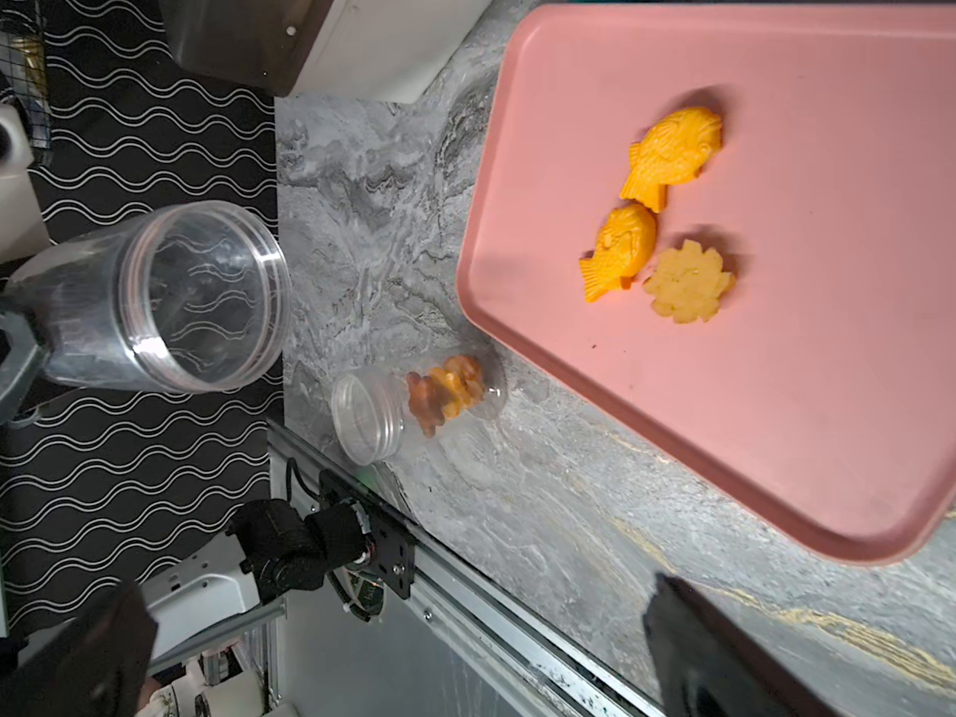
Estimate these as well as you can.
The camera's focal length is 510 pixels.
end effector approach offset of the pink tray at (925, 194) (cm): 15.1
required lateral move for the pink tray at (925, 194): right
